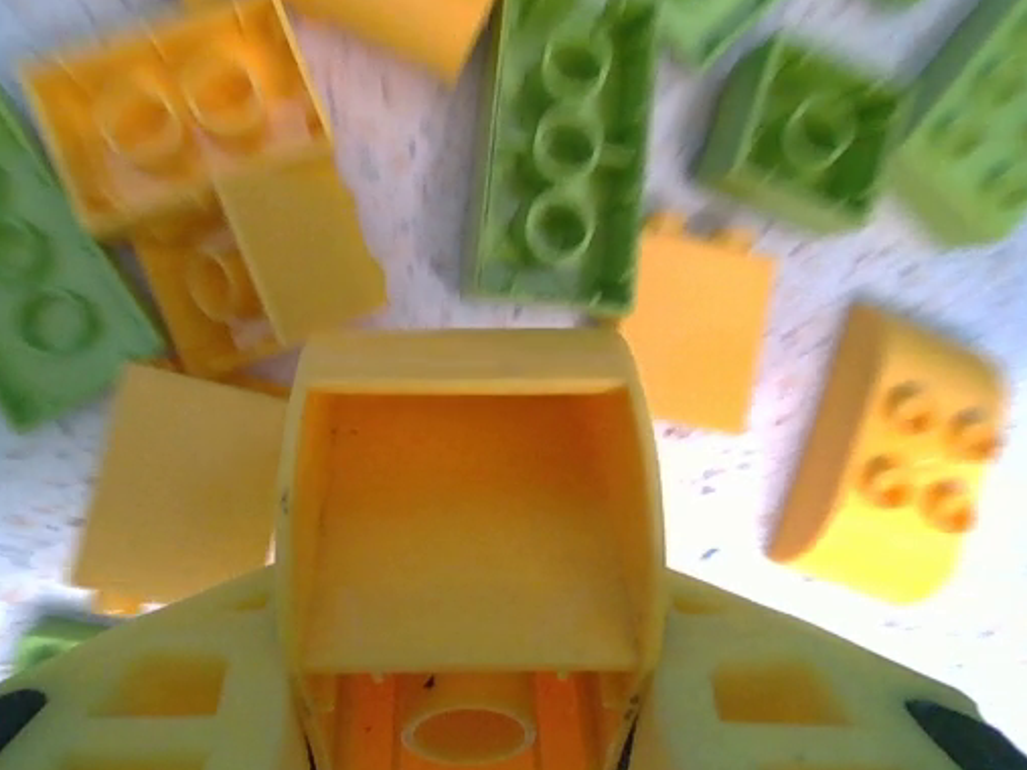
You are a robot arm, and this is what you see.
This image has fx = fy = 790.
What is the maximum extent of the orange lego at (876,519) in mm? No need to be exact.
58
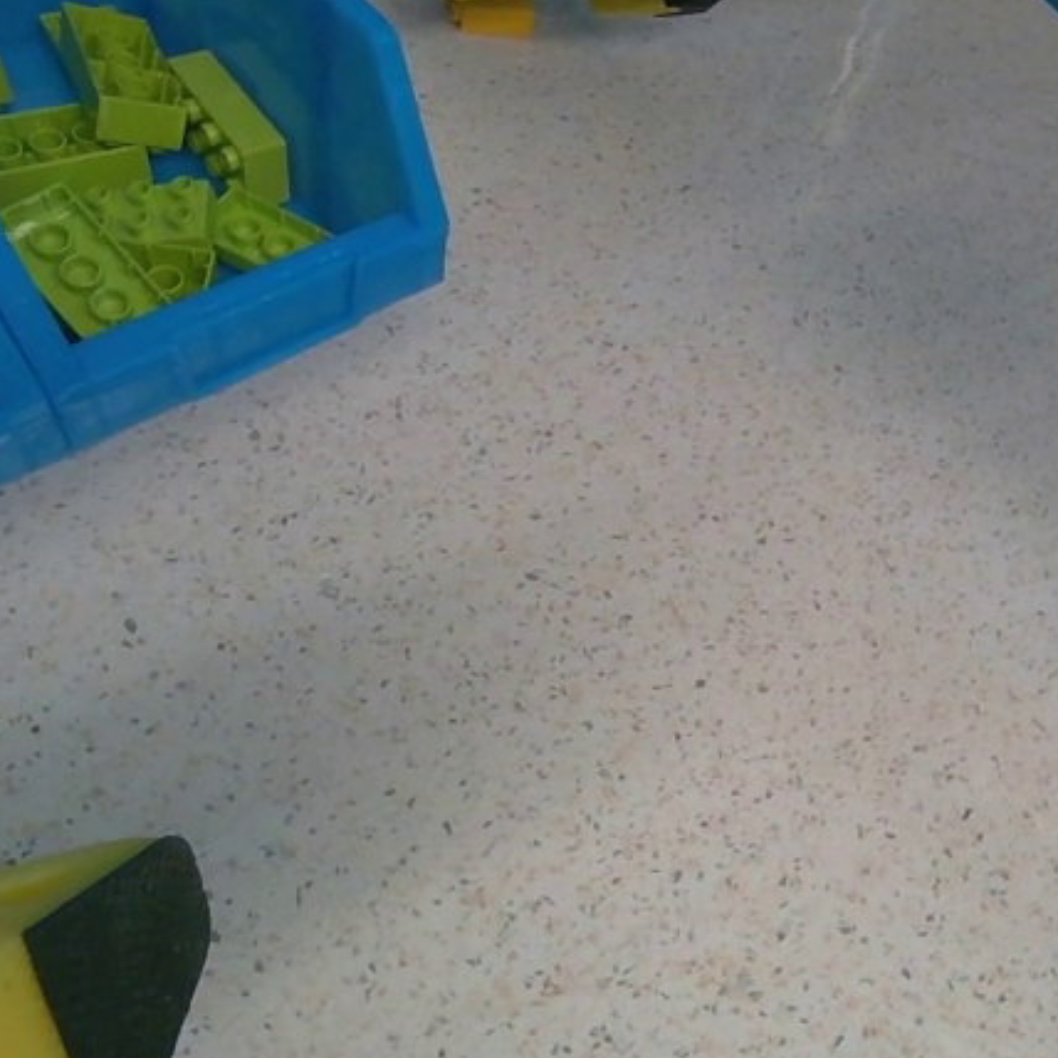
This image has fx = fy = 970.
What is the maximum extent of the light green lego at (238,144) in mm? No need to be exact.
70
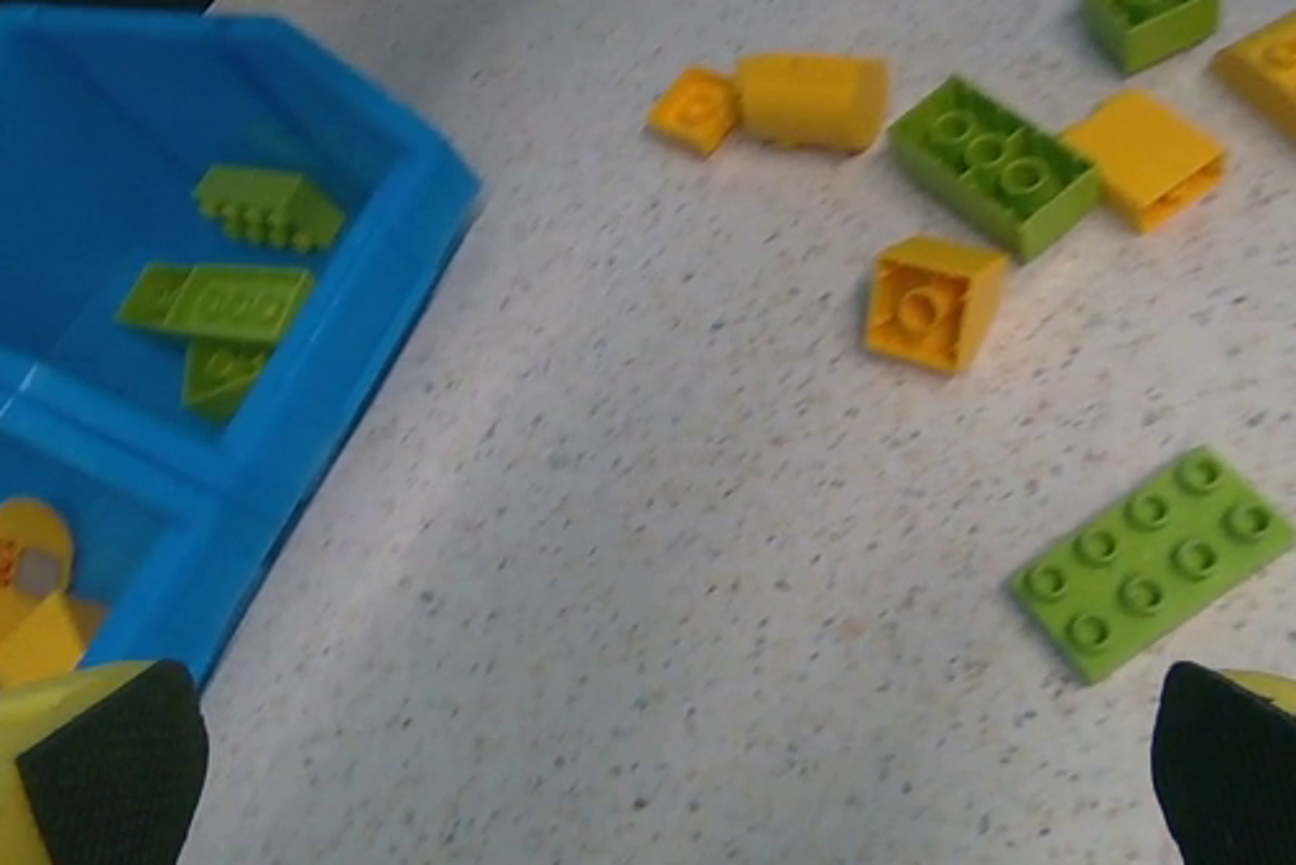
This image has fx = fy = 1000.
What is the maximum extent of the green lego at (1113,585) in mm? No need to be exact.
63
